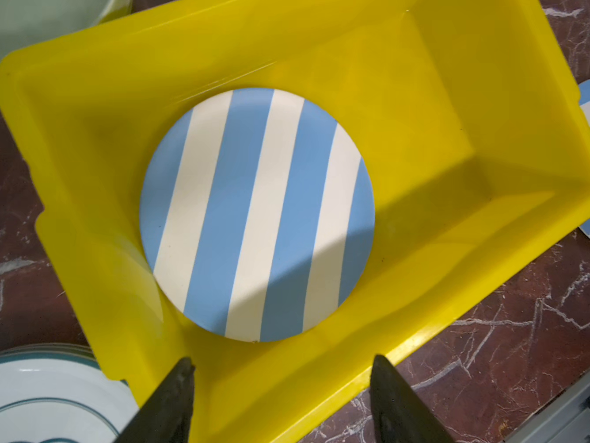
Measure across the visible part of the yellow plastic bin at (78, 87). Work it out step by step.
Physical size ≈ 37.7 cm
Edges: (69, 299), (549, 27)
Size in the image = sqrt((549 - 69)^2 + (299 - 27)^2) = 552 px
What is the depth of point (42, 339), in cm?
22.7
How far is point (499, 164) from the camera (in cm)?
30.0
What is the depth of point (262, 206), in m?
0.263
